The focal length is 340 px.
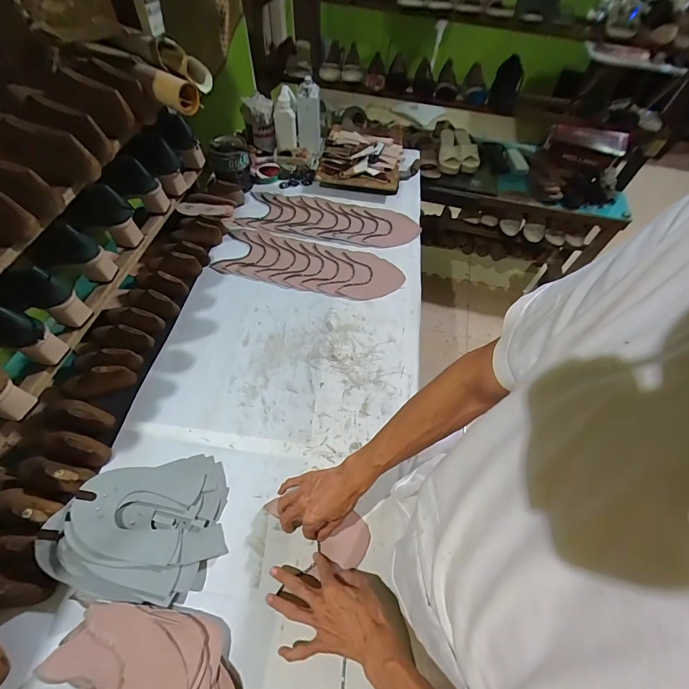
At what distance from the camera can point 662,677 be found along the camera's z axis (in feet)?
0.492

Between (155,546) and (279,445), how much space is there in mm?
244

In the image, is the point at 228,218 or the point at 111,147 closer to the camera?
the point at 111,147

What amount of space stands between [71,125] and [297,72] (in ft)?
3.460

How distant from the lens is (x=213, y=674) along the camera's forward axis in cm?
47.4

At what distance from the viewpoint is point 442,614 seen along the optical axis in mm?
358

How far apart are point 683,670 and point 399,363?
2.108ft

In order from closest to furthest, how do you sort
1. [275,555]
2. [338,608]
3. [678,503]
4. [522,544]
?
1. [678,503]
2. [522,544]
3. [338,608]
4. [275,555]

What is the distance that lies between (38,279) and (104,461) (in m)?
0.336

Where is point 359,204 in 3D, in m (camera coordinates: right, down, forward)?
(0.046, -0.436, 1.068)

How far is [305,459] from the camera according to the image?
2.155ft

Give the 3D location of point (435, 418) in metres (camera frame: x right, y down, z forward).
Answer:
(0.117, 0.096, 0.444)

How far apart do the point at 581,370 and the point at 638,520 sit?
0.095 meters

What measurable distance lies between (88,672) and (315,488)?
0.376 meters

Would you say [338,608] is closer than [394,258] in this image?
Yes

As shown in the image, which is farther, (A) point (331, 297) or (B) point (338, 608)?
(A) point (331, 297)

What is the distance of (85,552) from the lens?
0.501m

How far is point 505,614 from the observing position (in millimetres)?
264

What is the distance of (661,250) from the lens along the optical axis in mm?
213

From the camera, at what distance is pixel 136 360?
2.364 feet

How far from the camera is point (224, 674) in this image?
18.84 inches

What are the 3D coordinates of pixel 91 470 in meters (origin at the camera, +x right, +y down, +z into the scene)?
(-0.454, 0.226, 0.619)

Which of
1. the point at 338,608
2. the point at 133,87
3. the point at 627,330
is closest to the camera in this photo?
the point at 627,330
